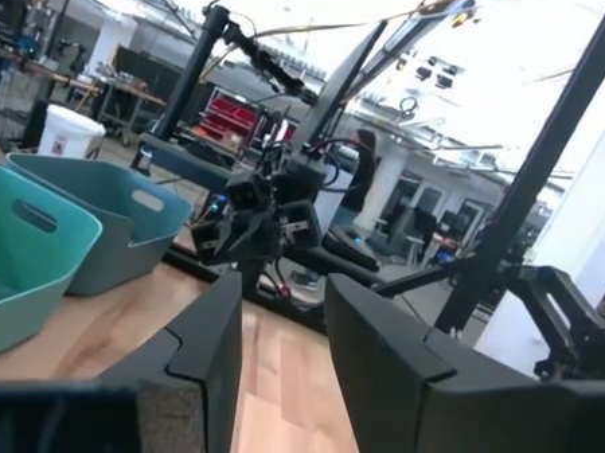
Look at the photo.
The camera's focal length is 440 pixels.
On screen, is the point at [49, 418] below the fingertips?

Yes.

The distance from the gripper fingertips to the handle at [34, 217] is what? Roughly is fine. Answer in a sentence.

The handle at [34, 217] is located 0.44m from the end effector's fingertips.

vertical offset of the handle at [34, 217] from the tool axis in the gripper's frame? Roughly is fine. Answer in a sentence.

In gripper coordinates, the vertical correction needed to align with the handle at [34, 217] is 0.11m down.

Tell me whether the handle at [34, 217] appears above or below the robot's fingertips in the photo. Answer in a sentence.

The handle at [34, 217] appears above the robot's fingertips in the photo.

